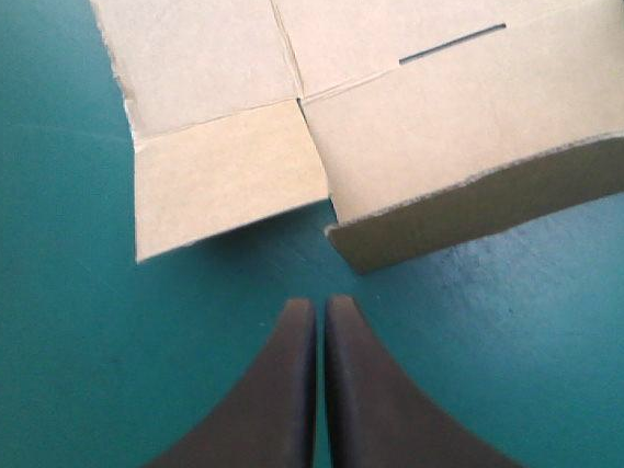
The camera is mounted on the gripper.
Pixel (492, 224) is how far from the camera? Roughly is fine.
approximately 28 cm
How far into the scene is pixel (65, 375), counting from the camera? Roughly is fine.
approximately 34 cm
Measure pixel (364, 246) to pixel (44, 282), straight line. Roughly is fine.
approximately 21 cm
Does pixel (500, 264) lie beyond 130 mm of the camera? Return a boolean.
true
